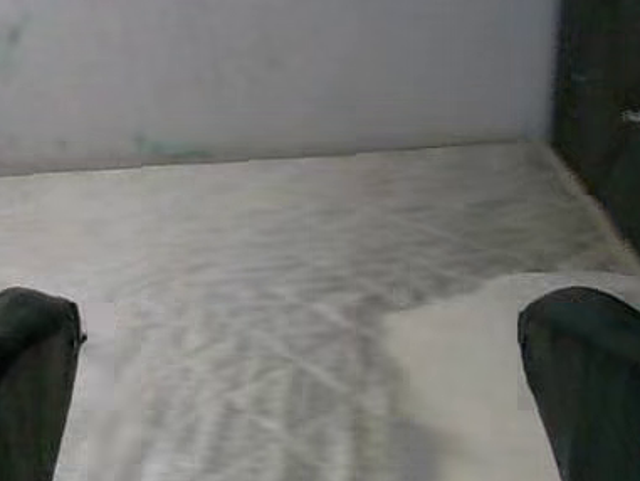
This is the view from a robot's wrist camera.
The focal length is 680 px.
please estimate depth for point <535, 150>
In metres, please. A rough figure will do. 1.31
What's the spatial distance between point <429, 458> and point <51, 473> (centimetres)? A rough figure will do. 39
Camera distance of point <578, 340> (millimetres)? 91
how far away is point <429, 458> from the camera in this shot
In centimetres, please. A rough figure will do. 45
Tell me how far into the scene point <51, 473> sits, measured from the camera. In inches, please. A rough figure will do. 4
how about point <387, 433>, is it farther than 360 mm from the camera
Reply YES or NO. YES
